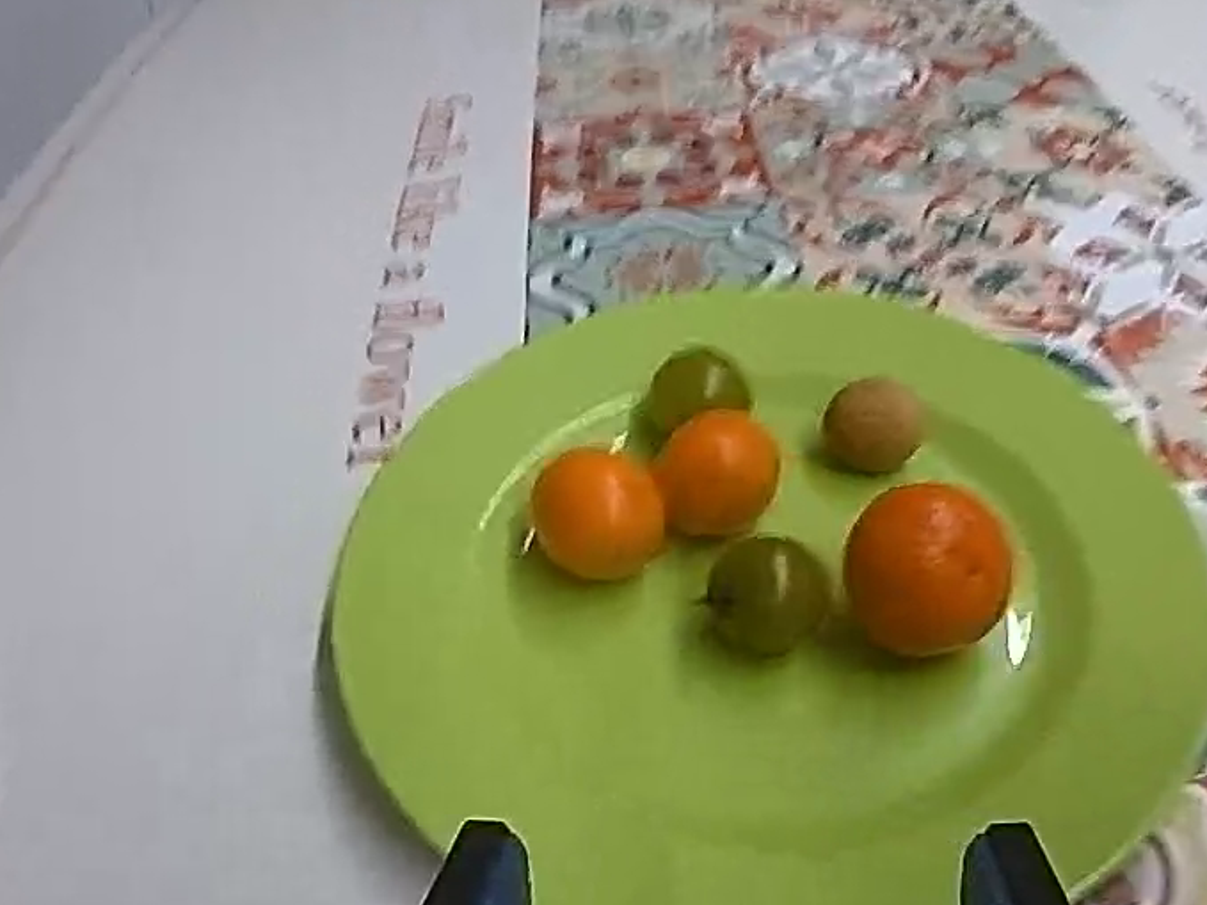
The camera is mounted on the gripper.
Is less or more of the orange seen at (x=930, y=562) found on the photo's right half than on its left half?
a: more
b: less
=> a
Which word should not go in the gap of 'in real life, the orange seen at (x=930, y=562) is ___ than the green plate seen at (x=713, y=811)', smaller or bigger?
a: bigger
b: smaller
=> a
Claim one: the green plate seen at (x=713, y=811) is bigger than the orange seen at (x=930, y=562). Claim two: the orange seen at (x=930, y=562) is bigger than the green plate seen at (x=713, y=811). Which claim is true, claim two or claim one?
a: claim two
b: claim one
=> b
